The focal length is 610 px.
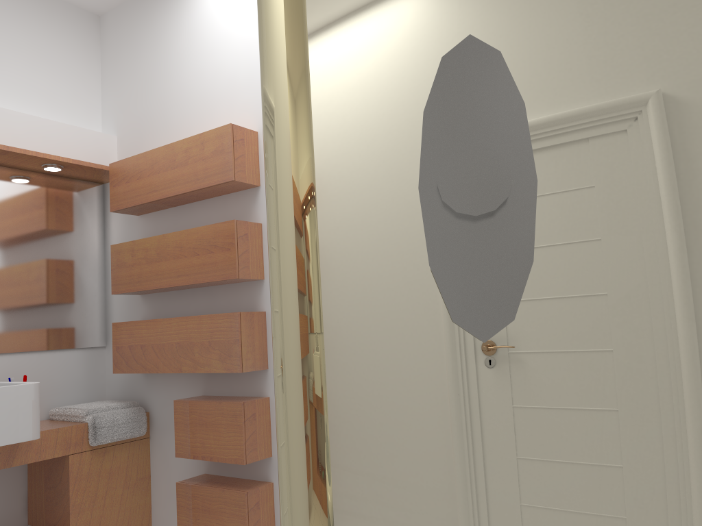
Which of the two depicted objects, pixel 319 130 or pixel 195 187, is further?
pixel 195 187

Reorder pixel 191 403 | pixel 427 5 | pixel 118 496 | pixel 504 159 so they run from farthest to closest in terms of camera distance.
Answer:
1. pixel 118 496
2. pixel 191 403
3. pixel 427 5
4. pixel 504 159

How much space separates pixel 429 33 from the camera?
227mm

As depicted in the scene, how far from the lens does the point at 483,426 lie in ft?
0.69

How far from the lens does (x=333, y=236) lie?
226 mm

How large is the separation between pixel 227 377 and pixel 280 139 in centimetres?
261

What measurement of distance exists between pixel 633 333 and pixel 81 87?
3599 mm

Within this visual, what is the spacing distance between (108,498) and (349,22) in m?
3.02

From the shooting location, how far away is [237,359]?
2.45 m

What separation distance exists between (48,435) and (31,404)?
0.30m

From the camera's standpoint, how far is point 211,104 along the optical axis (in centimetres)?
286

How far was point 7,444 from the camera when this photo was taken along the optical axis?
2.27 m

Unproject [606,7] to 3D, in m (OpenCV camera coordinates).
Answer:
(0.09, -0.09, 0.22)

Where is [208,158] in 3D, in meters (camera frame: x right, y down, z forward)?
(-0.61, -0.45, 2.61)

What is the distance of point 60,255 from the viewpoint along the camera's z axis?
309cm

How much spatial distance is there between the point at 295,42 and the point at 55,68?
11.4ft

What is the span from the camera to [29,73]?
3069 mm

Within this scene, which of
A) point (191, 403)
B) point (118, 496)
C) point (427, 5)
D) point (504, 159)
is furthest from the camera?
point (118, 496)

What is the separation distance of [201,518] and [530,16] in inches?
105

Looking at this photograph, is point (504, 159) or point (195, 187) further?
point (195, 187)

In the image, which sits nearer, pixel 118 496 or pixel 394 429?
pixel 394 429

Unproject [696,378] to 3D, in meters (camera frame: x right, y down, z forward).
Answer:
(0.11, 0.04, 0.20)

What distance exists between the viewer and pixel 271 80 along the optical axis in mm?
222
